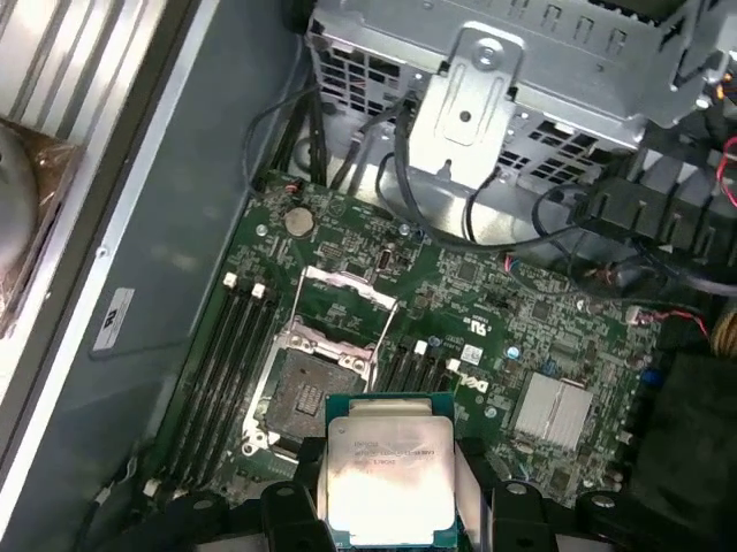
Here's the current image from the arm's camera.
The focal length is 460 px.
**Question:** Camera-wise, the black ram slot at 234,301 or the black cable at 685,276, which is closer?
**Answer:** The black cable.

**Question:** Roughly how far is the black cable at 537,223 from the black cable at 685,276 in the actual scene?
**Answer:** 97mm.

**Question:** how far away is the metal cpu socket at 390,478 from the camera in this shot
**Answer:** 152mm.

